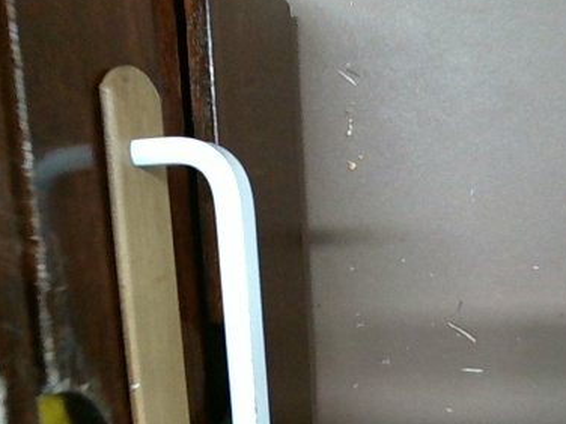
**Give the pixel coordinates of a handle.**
x=244, y=360

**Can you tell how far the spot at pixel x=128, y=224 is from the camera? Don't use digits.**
Sixteen centimetres

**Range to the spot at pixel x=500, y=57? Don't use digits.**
Twenty-nine centimetres

